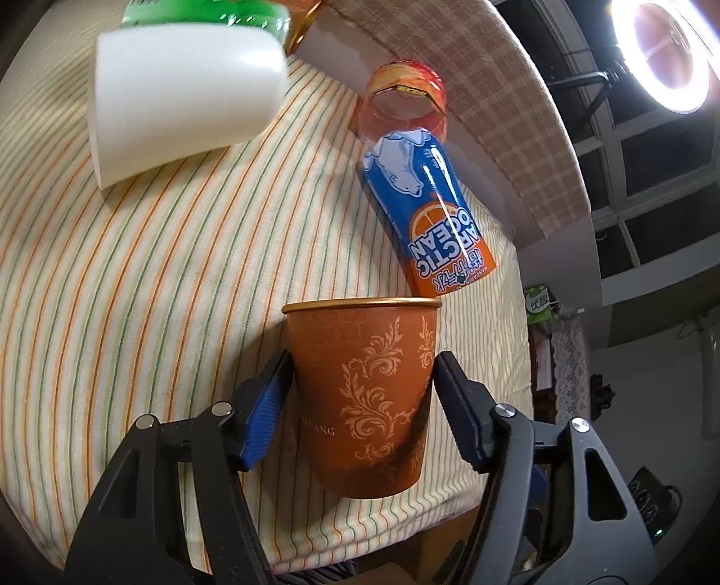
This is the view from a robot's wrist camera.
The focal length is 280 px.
Operator: What distance separates the point at <448, 397> from the camera (mm)? No need to be exact.
Robot: 94mm
Operator: distance from camera to the point at <392, 117> (mm)? No need to be exact.
Robot: 197mm
Operator: Ranking the point at <336, 477> and the point at <251, 428> by distance from the camera, which comes out farther?
Robot: the point at <336, 477>
Operator: Depth estimate for the point at <182, 386>, please. I need it in mm. No need to be exact.
Robot: 94mm
Operator: Tell me the distance from the viewpoint to the point at <507, 487>. I need it in mm. No need to be exact.
Robot: 44mm
Operator: Is the point at <311, 382> more than 40mm from where the picture was taken?
Robot: yes
